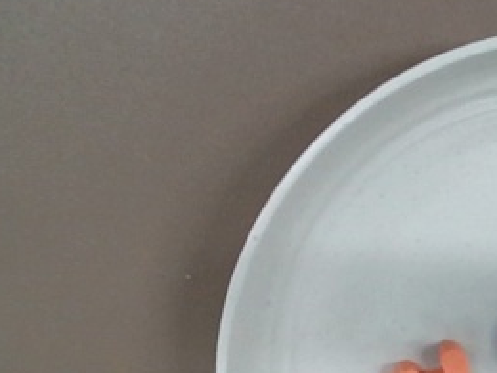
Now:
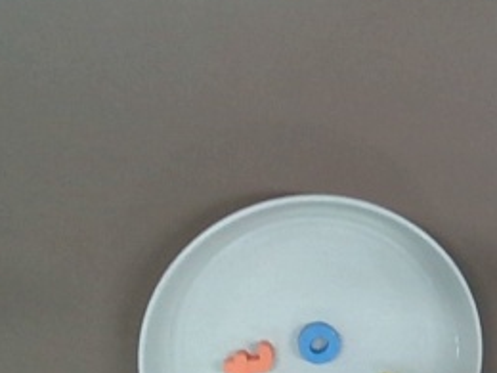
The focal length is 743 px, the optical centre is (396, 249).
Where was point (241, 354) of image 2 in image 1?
[408, 370]
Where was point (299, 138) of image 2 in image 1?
out of view
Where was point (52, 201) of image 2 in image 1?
[33, 91]
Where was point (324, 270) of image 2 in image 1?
out of view
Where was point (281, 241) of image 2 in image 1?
[479, 143]
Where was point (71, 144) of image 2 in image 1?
out of view
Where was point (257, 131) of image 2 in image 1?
out of view
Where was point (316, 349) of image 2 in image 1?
out of view
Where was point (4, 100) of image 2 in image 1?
out of view
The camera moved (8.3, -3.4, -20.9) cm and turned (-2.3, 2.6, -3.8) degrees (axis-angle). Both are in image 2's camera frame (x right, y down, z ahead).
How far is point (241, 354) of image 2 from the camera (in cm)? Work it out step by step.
Match in image 1: (408, 370)
Lens distortion: small
Without the rotation = (408, 370) rotated by (2.3, -2.6, 3.8) degrees = (367, 339)
Parallax in x = 367 - 241 = 126 px
Pixels from centre = 367 - 396 = -29 px
Depth = (focal length * move right - pixels from centre * move ahead) / parallax = (743 * 8.3 - (-29) * (-20.9)) / 126 = (6166.9 - 606.1) / 126 = 5560.8 / 126 = 44.1 cm
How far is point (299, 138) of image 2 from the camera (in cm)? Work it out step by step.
Match in image 1: out of view, so can't triangulate
Estimated depth ~ 42.2 cm
